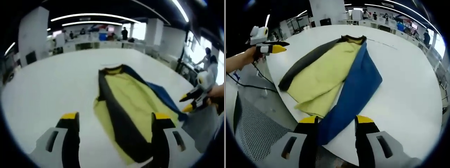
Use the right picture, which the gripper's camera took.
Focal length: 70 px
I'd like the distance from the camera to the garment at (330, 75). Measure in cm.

22.7

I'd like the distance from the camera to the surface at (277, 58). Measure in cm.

45.9

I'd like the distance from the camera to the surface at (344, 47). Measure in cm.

33.3

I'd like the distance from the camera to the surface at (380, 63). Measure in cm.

23.9

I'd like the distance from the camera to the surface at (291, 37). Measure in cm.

107.1

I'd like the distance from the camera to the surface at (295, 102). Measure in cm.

18.6

